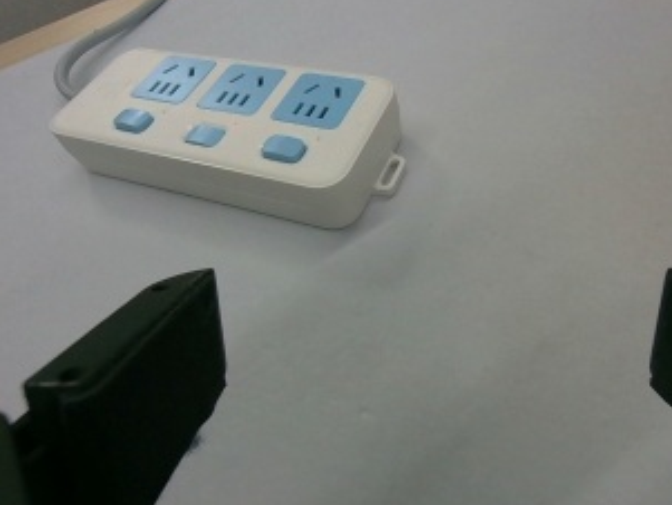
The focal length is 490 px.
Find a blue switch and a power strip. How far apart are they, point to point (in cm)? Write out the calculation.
Blue switch: at (282, 148), depth ~ 20.1 cm
Power strip: at (255, 137), depth ~ 21.0 cm
Gap across the image ~ 1.6 cm
Depth gap = 21.0 - 20.1 = 0.9 cm
Straight-line distance = sqrt(gap across the image**2 + depth gap**2) = sqrt(1.6**2 + 0.9**2) = 1.8 cm
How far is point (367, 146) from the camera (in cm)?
20.2
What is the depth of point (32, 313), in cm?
20.9
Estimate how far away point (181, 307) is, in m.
0.079
